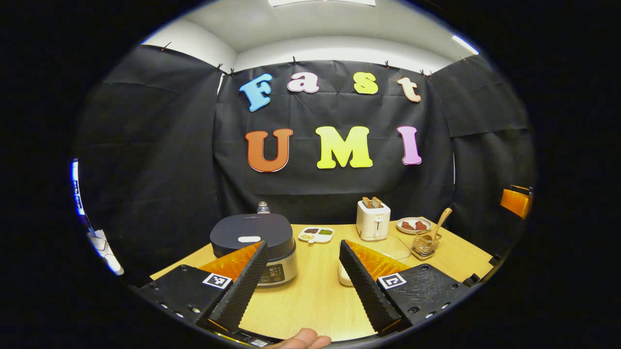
camera range to point (227,89) (cm): 88.5
estimated depth of point (359,275) (cm): 8.6
closer: point (322,166) or point (431,227): point (431,227)
depth at point (354,149) (cm): 86.6
point (431,227) / point (359,275) distance (cm): 69.5
point (386,107) distance from lens (cm): 82.8
